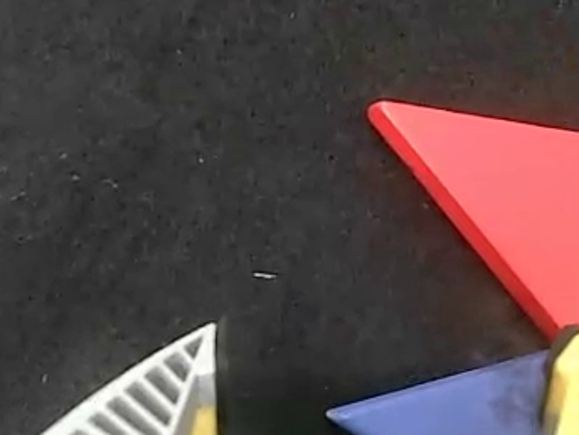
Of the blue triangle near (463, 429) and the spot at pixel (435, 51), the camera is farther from the spot at pixel (435, 51).
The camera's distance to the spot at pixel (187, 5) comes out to 17.1 centimeters.
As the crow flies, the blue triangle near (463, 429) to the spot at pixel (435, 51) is 8.6 centimeters.
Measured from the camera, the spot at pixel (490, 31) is 18.6 centimeters away.
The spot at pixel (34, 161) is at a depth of 15.6 centimeters.
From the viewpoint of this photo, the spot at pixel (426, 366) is 16.6 centimeters away.
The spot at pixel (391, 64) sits 17.9 centimeters from the camera.
